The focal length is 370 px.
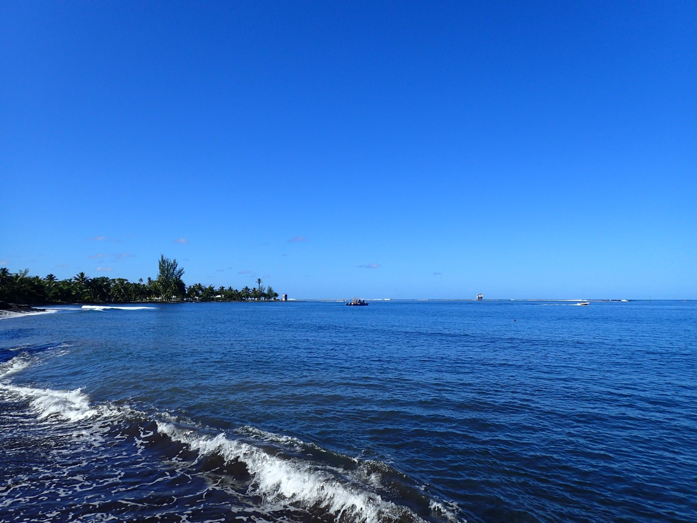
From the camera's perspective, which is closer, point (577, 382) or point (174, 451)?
point (174, 451)

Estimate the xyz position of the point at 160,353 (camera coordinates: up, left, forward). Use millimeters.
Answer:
(-7043, 14365, 27922)

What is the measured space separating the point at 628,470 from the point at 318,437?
8.43 metres

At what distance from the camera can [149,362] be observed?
24312mm

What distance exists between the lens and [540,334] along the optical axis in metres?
43.4

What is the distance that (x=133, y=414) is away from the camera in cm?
1334

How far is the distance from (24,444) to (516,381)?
65.6 ft

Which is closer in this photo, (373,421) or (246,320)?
(373,421)

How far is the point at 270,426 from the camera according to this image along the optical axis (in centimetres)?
1216

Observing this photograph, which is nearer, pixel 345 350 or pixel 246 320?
pixel 345 350

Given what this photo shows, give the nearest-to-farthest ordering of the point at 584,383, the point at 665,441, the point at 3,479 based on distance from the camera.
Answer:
1. the point at 3,479
2. the point at 665,441
3. the point at 584,383

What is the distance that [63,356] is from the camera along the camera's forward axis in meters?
26.2

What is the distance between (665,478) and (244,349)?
87.9 feet

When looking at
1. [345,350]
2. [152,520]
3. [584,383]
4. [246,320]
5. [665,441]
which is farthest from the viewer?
[246,320]

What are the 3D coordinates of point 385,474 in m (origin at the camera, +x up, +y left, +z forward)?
(-5.20, -0.91, 8.91)

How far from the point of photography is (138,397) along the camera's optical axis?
1570 centimetres

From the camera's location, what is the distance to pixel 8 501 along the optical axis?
7.66 meters

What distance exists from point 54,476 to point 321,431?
6.84 metres

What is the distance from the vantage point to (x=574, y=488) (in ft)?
28.5

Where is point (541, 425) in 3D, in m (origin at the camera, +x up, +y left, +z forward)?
(-5.72, -6.73, 12.74)

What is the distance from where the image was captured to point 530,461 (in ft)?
32.8

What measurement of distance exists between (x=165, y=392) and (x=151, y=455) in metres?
7.04

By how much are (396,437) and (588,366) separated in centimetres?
1845
